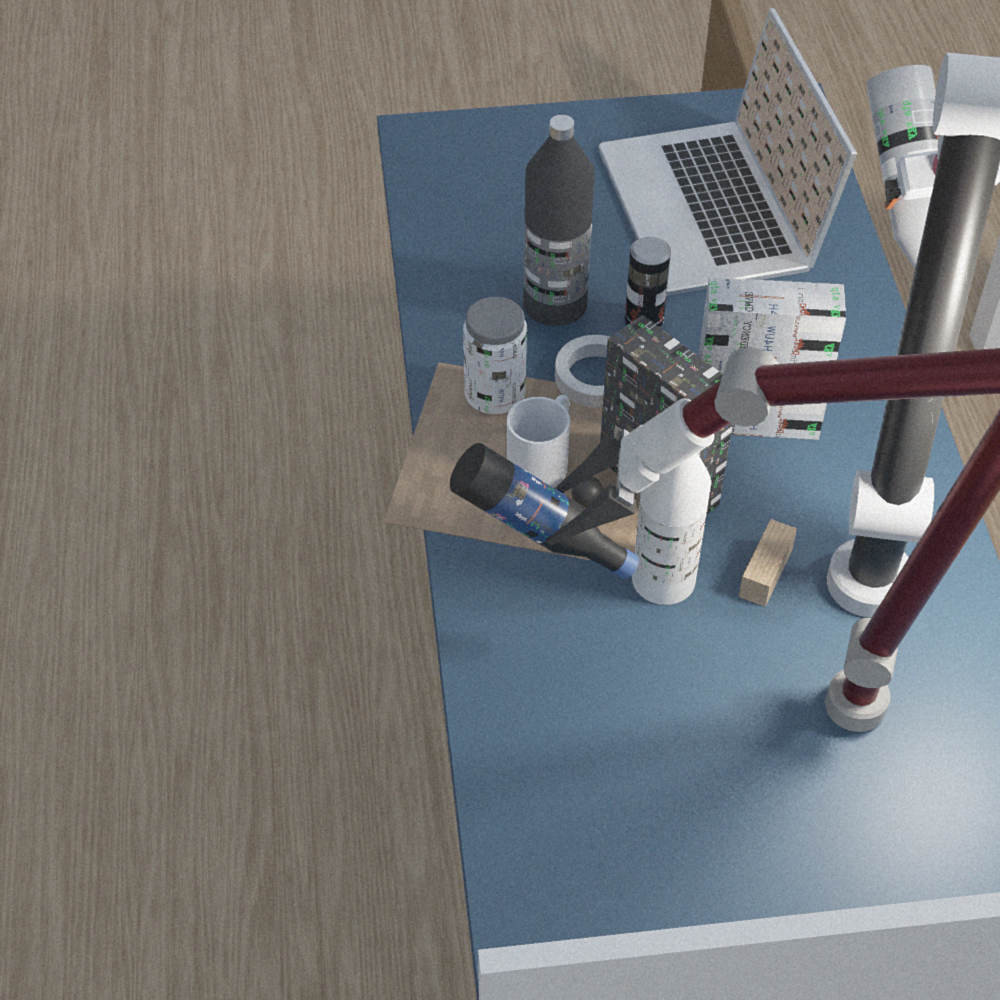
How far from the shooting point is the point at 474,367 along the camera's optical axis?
2170mm

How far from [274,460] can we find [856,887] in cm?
173.6

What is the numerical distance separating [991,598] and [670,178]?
814 millimetres

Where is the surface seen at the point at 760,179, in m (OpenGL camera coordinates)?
(0.379, 0.466, -2.505)

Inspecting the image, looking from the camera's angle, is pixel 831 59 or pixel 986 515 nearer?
pixel 986 515

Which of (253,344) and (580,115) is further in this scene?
(253,344)

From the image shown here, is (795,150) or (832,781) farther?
(795,150)

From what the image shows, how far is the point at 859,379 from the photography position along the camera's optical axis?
62.01 inches

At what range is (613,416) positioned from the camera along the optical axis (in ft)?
6.885

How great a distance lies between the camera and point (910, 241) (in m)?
1.977

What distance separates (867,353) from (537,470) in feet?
1.663

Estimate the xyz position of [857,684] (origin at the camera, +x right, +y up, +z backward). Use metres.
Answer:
(0.389, -0.201, -1.873)

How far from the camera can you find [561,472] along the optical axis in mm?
2146

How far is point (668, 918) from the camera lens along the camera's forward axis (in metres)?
1.795

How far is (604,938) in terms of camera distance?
1.358m

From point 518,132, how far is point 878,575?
3.159 ft

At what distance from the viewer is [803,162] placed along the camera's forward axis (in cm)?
237.8

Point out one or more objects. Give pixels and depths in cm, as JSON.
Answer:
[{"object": "jar", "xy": [494, 355], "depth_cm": 213.9}, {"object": "block", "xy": [767, 563], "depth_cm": 203.2}]
